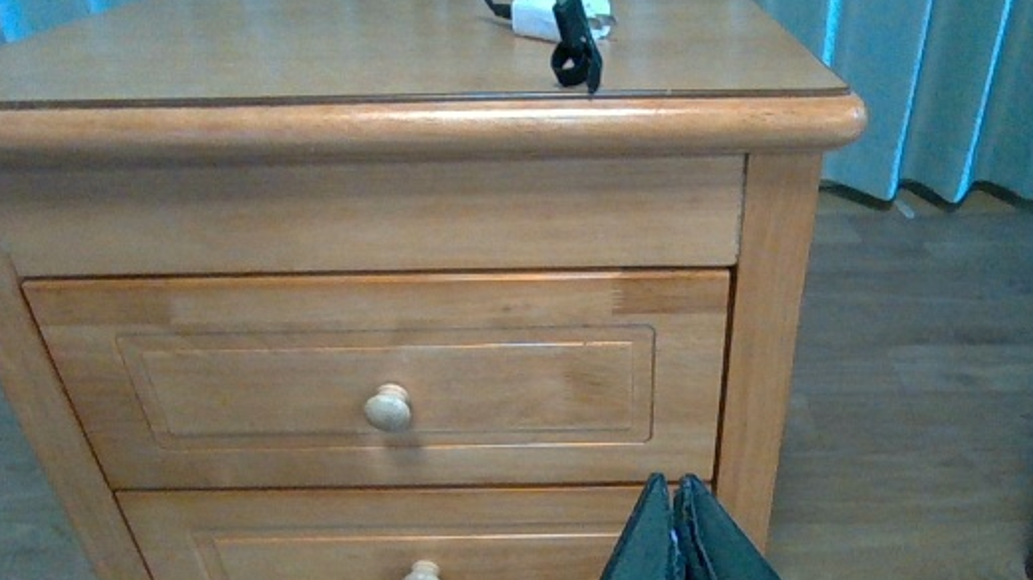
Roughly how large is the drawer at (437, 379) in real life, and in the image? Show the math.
True size: about 36.6 cm
Endpoints: (66, 385), (719, 376)
Size in the image = sqrt((719 - 66)^2 + (385 - 376)^2) = 653 px
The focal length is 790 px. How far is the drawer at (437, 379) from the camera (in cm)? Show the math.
Distance = focal length * true size / size in the image = 790 * 36.6 / 653 = 44.3 cm
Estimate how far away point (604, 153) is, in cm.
36.9
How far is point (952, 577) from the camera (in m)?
0.724
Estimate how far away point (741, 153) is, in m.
0.375
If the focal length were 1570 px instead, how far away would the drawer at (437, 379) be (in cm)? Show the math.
Distance = focal length * true size / size in the image = 1570 * 36.6 / 653 = 88.0 cm
